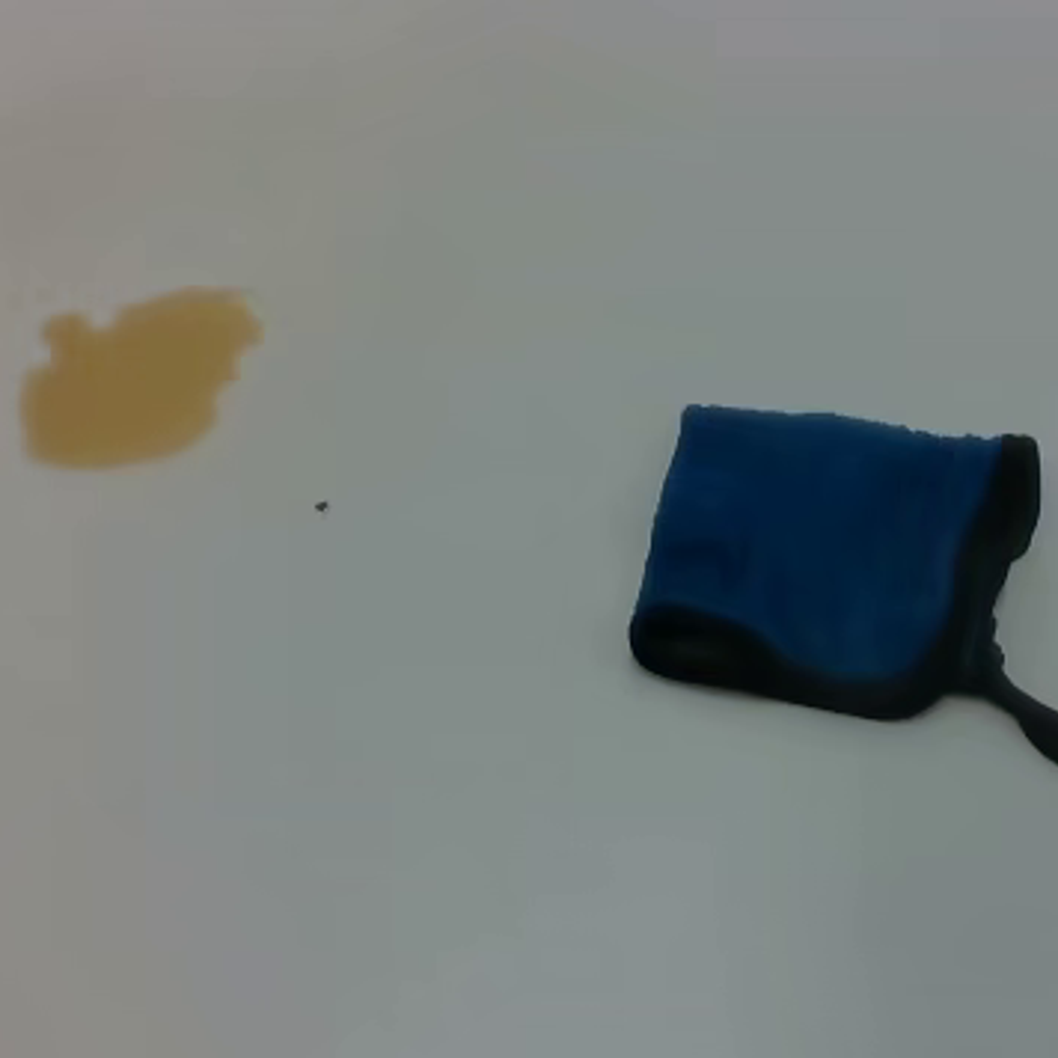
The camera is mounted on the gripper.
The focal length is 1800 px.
Direction check: does moving the rag to the stain mean going left or right in the image?
left

What vertical direction in the picture is the stain from the rag, up or down?
up

Is the stain too wide for the jaws at an opening of 1.3 in?
yes

